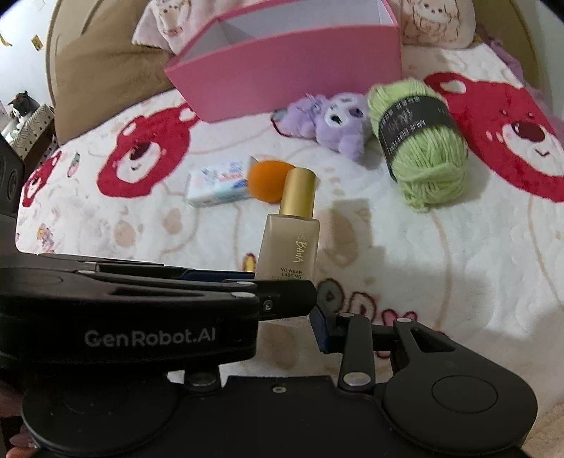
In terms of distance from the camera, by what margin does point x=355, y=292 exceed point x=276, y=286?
My estimate is 7.2 cm.
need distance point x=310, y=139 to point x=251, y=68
That's roughly 10.9 cm.
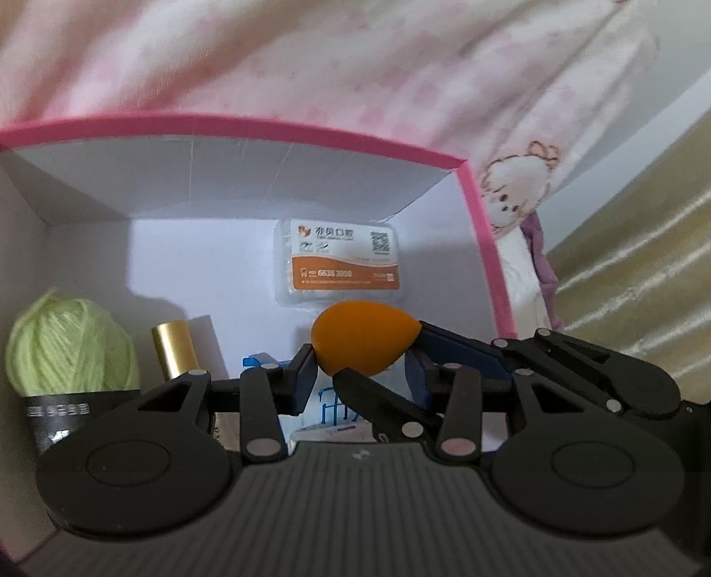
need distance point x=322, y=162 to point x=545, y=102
That's roughly 18.3 cm.
